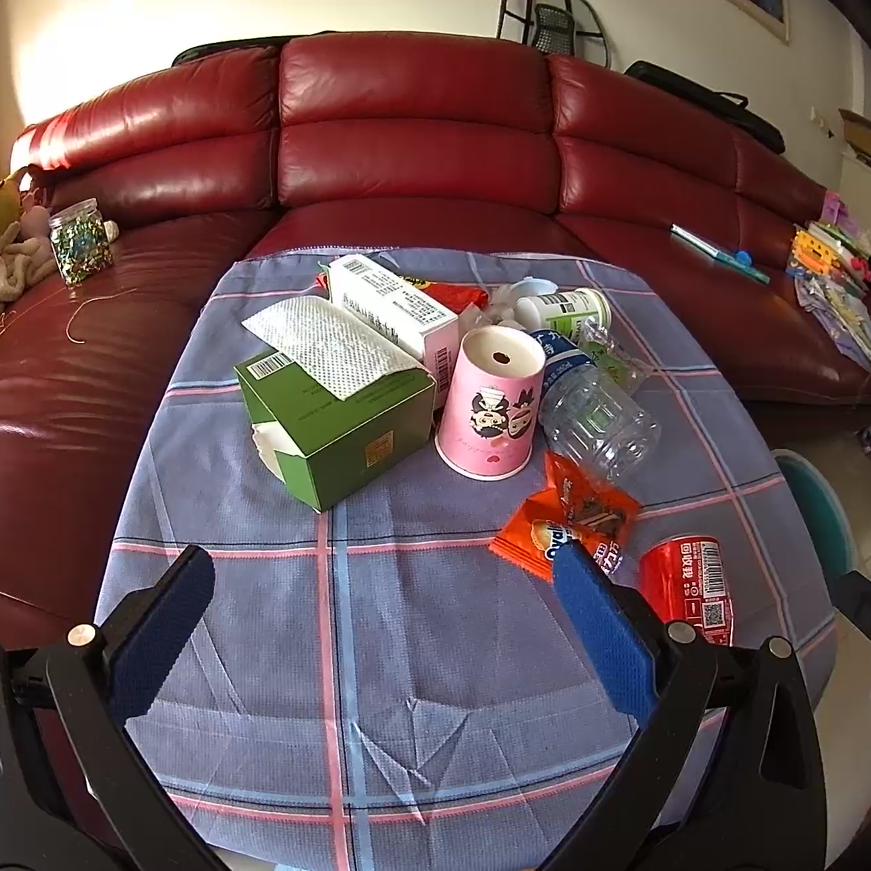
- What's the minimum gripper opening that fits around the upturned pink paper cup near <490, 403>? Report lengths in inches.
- Around 2.2 in.
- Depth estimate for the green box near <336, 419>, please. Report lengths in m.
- Around 0.231 m.
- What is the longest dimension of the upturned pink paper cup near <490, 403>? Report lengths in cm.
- Around 10.2 cm.
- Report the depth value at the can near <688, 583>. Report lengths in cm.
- Around 17.0 cm.
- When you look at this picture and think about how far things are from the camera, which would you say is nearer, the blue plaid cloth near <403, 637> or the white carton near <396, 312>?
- The blue plaid cloth.
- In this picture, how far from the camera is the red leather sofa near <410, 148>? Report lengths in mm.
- Around 807 mm.
